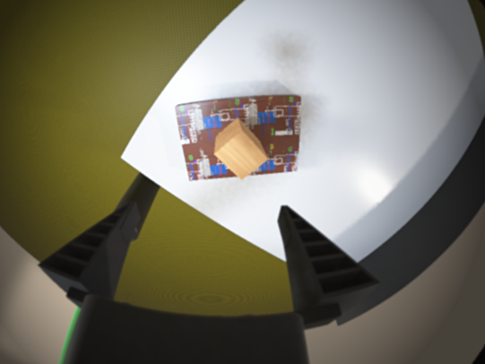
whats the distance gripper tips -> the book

22.4cm

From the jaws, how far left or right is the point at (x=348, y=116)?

right by 24.4cm

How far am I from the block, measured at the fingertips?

14.9cm

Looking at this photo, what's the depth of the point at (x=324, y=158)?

34.9cm

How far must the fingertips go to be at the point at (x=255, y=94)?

24.8cm

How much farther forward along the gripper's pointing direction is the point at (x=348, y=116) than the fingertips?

24.1cm

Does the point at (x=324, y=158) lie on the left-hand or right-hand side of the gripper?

right

